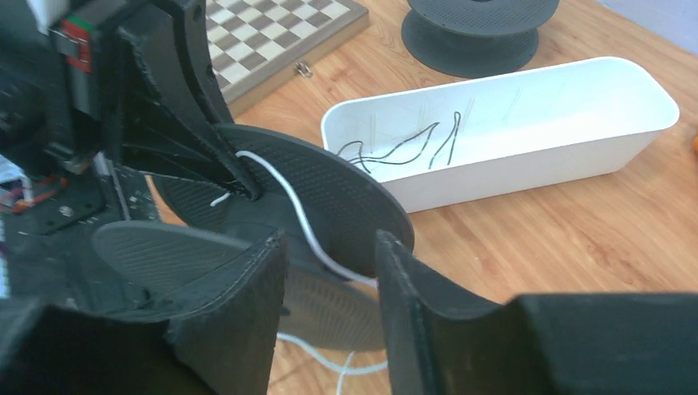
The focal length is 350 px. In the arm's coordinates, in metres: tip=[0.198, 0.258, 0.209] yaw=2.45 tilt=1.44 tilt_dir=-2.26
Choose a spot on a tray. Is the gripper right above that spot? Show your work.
Tray: pixel (527, 165)
Going straight down, the gripper lands at: (345, 332)
Gap right in the picture ≈ 0.174 m
Gap up in the picture ≈ 0.138 m
Picture right, in the arm's axes = (cos(yaw), sin(yaw)) = (cos(2.45), sin(2.45)) = (-0.770, 0.638)
Picture up, in the arm's axes = (-sin(yaw), cos(yaw)) = (-0.638, -0.770)
Move = gap right × picture right + gap up × picture up = 0.174 × (-0.770, 0.638) + 0.138 × (-0.638, -0.770) = (-0.222, 0.005) m
New position = tip + move = (0.198, 0.258) + (-0.222, 0.005) = (-0.024, 0.263) m
Distance to move = √((-0.222)² + 0.005²) = 0.222 m
Lined up (within 0.02 m)? 0.222 ≥ 0.02, so no
